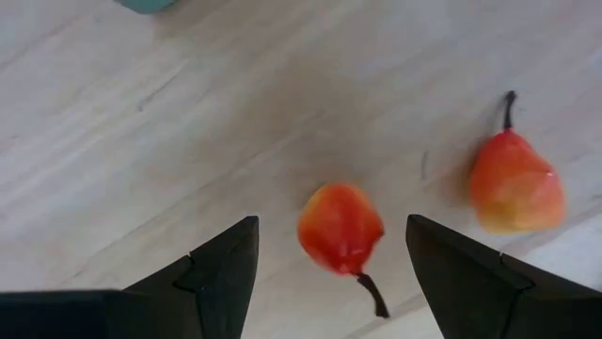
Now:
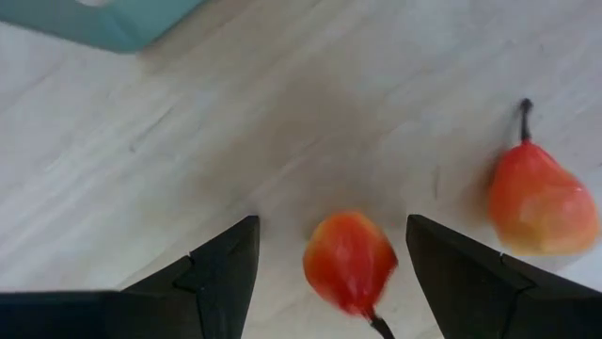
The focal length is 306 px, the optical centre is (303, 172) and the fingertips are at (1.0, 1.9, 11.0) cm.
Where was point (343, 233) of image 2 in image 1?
[336, 201]
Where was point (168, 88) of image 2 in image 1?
[179, 54]
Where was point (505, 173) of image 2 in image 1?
[487, 158]
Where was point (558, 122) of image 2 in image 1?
[538, 115]
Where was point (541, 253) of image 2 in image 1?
[514, 231]
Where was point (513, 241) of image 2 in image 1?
[490, 220]
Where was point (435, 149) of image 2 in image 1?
[424, 132]
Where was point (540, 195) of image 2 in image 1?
[516, 179]
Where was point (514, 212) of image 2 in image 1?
[493, 193]
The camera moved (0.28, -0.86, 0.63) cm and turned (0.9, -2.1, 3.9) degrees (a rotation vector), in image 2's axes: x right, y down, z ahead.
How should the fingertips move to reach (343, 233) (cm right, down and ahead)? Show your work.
In image 1: (336, 201)
Lens distortion: small
With the camera's turn undone = (336, 201) rotated by (-0.9, 2.1, -3.9) degrees = (350, 203)
Disparity in y = 203 − 233 = -30 px
Pixels from centre = 203 − 172 = 31 px
Depth = (focal length × move down − pixels from centre × move ahead) ÷ disparity = (306 × (-0.86) − 31 × 0.63) ÷ (-30) = (-263.16 − 19.53) ÷ (-30) = -282.69 ÷ (-30) = 9.4 cm
Right of the camera = (x − centre x) × depth ÷ focal length = (343 − 303) × 9.4 ÷ 306 = 1.2 cm
Down from the camera = (y − centre y) × depth ÷ focal length = (233 − 172) × 9.4 ÷ 306 = 1.9 cm
From the fingertips = (right, down, depth) − fingertips = (1.2, 1.9, 9.4) − (1.0, 1.9, 11.0) = (0.2, 0.0, -1.6) cm
Between the fingers? yes
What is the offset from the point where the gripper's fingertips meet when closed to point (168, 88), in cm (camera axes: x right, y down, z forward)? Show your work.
In image 1: (179, 54)
Lens distortion: small
With the camera's turn undone = (179, 54) rotated by (-0.9, 2.1, -3.9) degrees = (185, 69)
Disparity in y = 69 − 88 = -19 px
Pixels from centre = 69 − 172 = -103 px
Depth = (focal length × move down − pixels from centre × move ahead) ÷ disparity = (306 × (-0.86) − (-103) × 0.63) ÷ (-19) = (-263.16 − (-64.89)) ÷ (-19) = -198.27 ÷ (-19) = 10.4 cm
Right of the camera = (x − centre x) × depth ÷ focal length = (168 − 303) × 10.4 ÷ 306 = -4.6 cm
Down from the camera = (y − centre y) × depth ÷ focal length = (88 − 172) × 10.4 ÷ 306 = -2.9 cm
From the fingertips = (right, down, depth) − fingertips = (-4.6, -2.9, 10.4) − (1.0, 1.9, 11.0) = (-5.6, -4.8, -0.6) cm
Between the fingers? no
